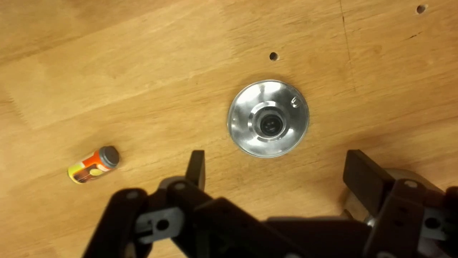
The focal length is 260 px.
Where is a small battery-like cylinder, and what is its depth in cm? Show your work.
Location: (101, 161)
Edge pixels: (88, 156), (100, 175)
Span in pixels = sqrt((100 - 88)**2 + (175 - 156)**2) = 22 px
Physical span ~ 2.7 cm
Depth = focal length * physical span / span in pixels = 260 * 2.7 / 22 = 31.9 cm
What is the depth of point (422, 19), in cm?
27.9
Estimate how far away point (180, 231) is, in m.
0.12
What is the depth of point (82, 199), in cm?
35.7
